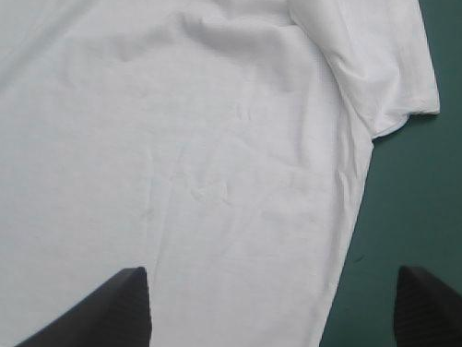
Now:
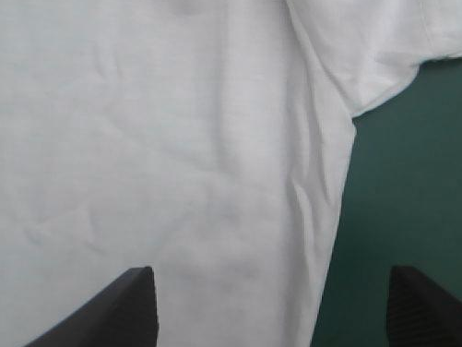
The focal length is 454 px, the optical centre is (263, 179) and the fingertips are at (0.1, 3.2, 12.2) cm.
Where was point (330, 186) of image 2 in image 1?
[359, 170]
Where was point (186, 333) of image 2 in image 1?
[274, 250]
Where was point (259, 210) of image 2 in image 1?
[319, 187]
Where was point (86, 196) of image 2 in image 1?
[226, 176]
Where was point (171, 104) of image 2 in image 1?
[275, 133]
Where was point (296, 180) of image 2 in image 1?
[340, 170]
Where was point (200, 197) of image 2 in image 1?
[287, 179]
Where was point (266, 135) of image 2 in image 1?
[325, 148]
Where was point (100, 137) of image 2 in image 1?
[236, 148]
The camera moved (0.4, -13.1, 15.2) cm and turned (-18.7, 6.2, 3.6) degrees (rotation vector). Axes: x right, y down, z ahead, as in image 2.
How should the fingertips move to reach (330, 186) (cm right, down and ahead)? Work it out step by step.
Match in image 1: (359, 170)
Lens distortion: small
Without the rotation = (359, 170) rotated by (18.7, -6.2, -3.6) degrees = (307, 12)
Shift in y = 12 - 186 = -174 px
Pixels from centre = 12 - 179 = -167 px
Depth = (focal length * move down - pixels from centre * move ahead) / shift = (454 * (-13.1) - (-167) * 15.2) / (-174) = (-5947.4 - (-2538.4)) / (-174) = -3409 / (-174) = 19.6 cm
Right of the camera = (x - centre x) * depth / focal length = (330 - 263) * 19.6 / 454 = 2.9 cm
Down from the camera = (y - centre y) * depth / focal length = (186 - 179) * 19.6 / 454 = 0.3 cm
From the fingertips = (right, down, depth) - fingertips = (2.9, 0.3, 19.6) - (0.1, 3.2, 12.2) = (2.8, -2.9, 7.4) cm
Between the fingers? no
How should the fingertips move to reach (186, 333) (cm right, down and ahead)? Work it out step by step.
Match in image 1: (274, 250)
Lens distortion: small
Without the rotation = (274, 250) rotated by (18.7, -6.2, -3.6) degrees = (224, 101)
Shift in y = 101 - 333 = -232 px
Pixels from centre = 101 - 179 = -78 px
Depth = (focal length * move down - pixels from centre * move ahead) / shift = (454 * (-13.1) - (-78) * 15.2) / (-232) = (-5947.4 - (-1185.6)) / (-232) = -4761.8 / (-232) = 20.5 cm
Right of the camera = (x - centre x) * depth / focal length = (186 - 263) * 20.5 / 454 = -3.5 cm
Down from the camera = (y - centre y) * depth / focal length = (333 - 179) * 20.5 / 454 = 7.0 cm
From the fingertips = (right, down, depth) - fingertips = (-3.5, 7.0, 20.5) - (0.1, 3.2, 12.2) = (-3.6, 3.8, 8.3) cm
Between the fingers? no
